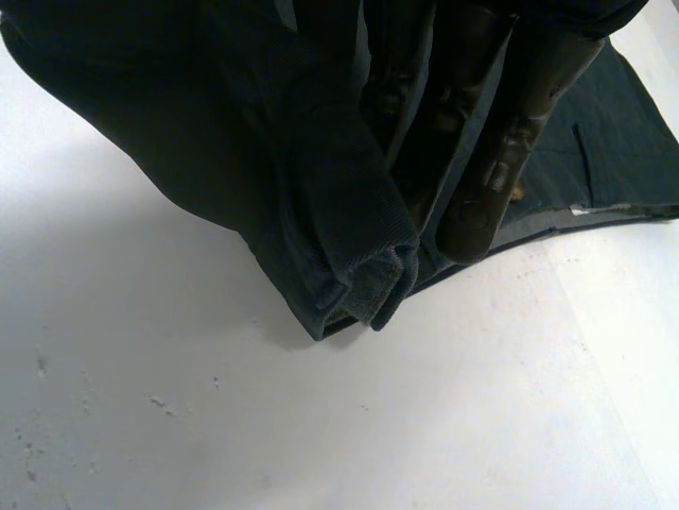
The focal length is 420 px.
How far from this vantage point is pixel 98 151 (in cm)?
13.7

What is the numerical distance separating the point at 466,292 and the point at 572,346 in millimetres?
72

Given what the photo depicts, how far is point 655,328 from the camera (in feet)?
0.832

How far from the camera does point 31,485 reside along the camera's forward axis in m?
0.104

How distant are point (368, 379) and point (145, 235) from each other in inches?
3.62

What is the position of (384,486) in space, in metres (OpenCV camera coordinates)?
(0.017, 0.081, 0.143)

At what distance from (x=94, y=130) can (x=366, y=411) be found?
0.134 metres

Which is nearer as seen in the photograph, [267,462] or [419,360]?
[267,462]

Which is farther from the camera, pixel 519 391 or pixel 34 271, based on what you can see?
pixel 519 391

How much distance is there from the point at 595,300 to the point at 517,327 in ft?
0.235

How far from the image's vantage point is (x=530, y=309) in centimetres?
20.6

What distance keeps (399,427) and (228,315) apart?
75 millimetres

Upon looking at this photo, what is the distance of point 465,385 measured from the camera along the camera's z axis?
0.172 metres

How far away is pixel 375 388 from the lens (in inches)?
6.04

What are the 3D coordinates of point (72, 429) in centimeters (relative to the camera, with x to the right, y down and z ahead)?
(-7.0, 4.8, 11.0)

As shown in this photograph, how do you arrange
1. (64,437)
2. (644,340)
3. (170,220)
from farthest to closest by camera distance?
1. (644,340)
2. (170,220)
3. (64,437)

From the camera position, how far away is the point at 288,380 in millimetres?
140

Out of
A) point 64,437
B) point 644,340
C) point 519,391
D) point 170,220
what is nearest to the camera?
point 64,437

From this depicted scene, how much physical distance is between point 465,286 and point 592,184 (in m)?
0.127

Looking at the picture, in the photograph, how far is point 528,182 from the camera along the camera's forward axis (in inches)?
8.57

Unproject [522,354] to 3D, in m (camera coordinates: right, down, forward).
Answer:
(0.087, 0.048, 0.193)

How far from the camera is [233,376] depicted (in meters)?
0.132

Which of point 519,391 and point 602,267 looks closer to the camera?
point 519,391
